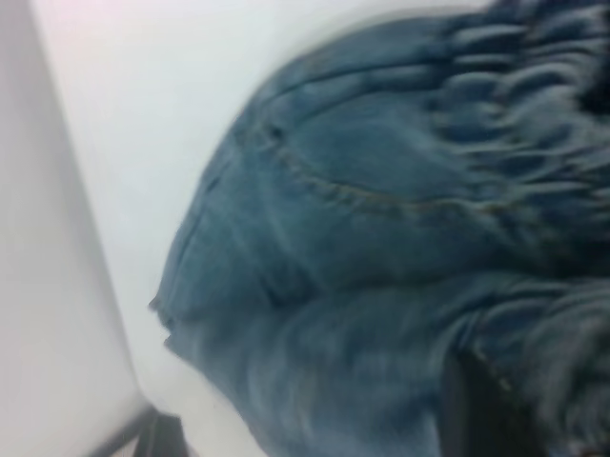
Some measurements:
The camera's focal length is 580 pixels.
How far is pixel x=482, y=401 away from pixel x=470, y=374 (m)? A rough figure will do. 0.01 metres
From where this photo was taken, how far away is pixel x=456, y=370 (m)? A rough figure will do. 0.11 metres
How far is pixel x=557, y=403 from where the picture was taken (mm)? 121 millimetres
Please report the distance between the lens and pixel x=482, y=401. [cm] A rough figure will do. 10 centimetres
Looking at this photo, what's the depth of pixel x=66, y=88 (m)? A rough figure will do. 0.46 metres
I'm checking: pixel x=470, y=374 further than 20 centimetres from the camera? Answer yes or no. no
